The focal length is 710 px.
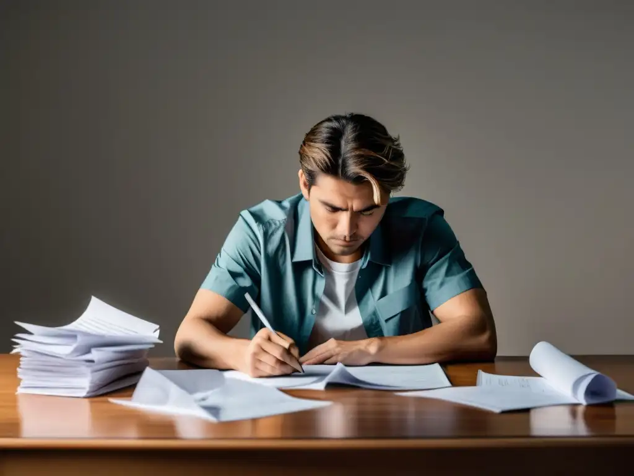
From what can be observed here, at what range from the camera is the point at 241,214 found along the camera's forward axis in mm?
1838

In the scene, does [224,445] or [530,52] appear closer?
[224,445]

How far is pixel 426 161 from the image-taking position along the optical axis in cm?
330

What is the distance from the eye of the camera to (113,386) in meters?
1.21

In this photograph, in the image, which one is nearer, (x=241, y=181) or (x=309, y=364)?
(x=309, y=364)

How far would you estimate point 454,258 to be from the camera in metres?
1.79

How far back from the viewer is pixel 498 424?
96cm

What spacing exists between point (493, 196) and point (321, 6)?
118 centimetres

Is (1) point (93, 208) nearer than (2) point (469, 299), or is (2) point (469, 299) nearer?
(2) point (469, 299)

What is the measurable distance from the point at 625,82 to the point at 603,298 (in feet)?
3.33

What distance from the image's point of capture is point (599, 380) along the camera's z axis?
1.11 m

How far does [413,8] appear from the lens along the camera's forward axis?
3.28 m

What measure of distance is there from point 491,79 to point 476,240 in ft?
2.47

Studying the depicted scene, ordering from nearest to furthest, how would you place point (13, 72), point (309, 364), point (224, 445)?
point (224, 445)
point (309, 364)
point (13, 72)

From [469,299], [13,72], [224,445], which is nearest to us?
[224,445]

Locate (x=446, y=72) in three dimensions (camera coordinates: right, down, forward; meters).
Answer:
(0.60, -0.76, 3.29)

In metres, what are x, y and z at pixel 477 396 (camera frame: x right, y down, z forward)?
(0.25, 0.25, 1.12)

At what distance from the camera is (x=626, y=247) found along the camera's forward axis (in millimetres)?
3336

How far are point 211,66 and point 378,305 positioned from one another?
1.84 metres

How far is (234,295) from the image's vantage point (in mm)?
1689

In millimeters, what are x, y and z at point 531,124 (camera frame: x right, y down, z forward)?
(996, -527, 3299)

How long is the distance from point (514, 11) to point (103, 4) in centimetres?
188

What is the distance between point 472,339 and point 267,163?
188 cm
